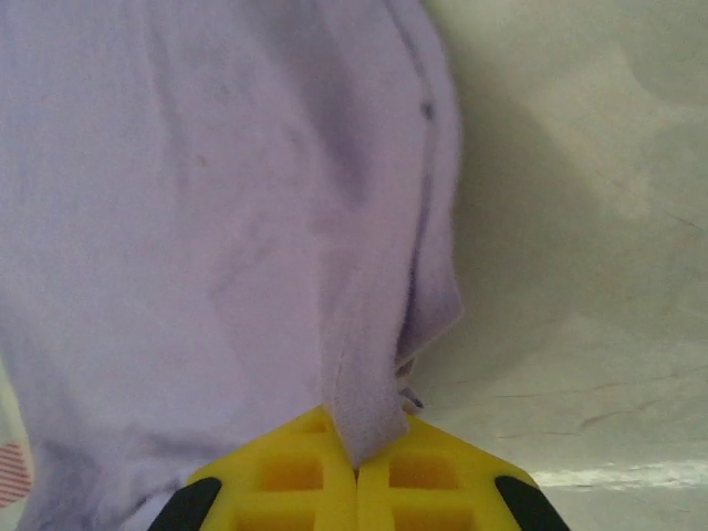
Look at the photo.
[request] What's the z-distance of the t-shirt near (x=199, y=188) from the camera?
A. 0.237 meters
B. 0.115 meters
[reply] A.
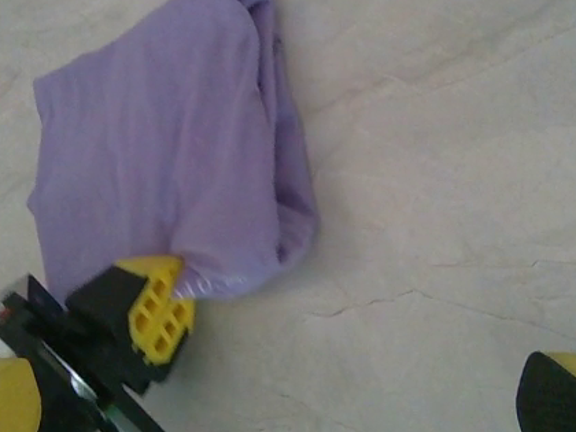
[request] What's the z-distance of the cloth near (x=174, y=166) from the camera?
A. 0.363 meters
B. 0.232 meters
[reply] A.
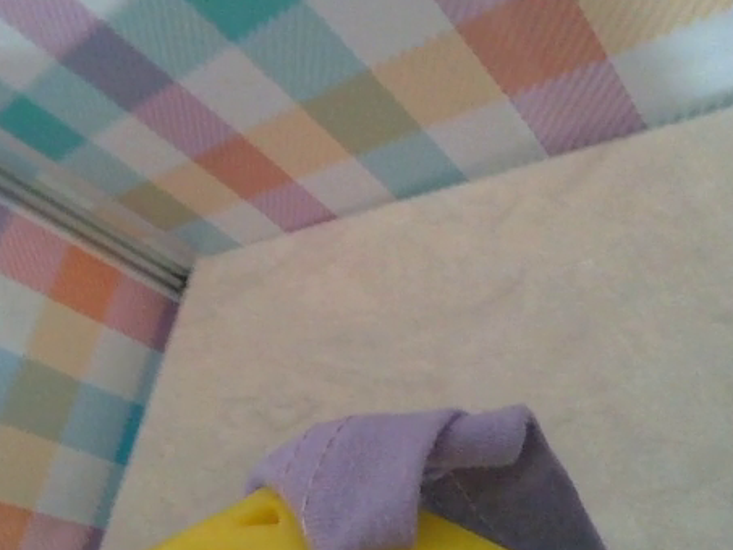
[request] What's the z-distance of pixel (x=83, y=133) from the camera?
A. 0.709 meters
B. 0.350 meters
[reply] A.
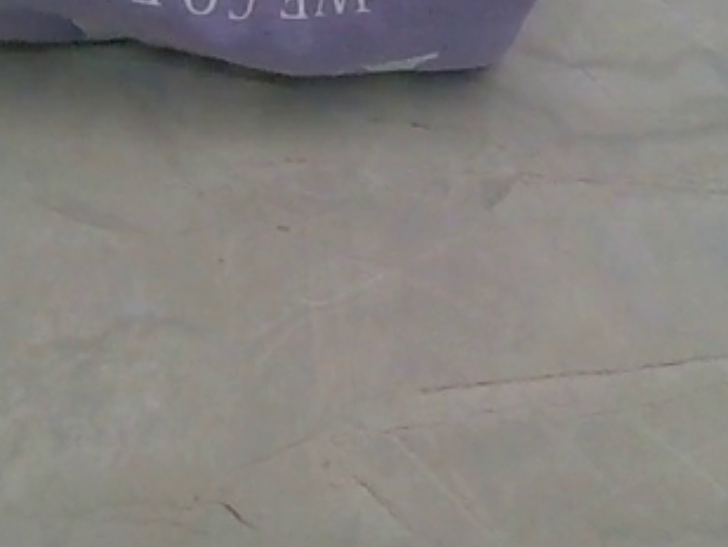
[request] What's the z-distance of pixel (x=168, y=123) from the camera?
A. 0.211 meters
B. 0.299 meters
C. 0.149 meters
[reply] A.
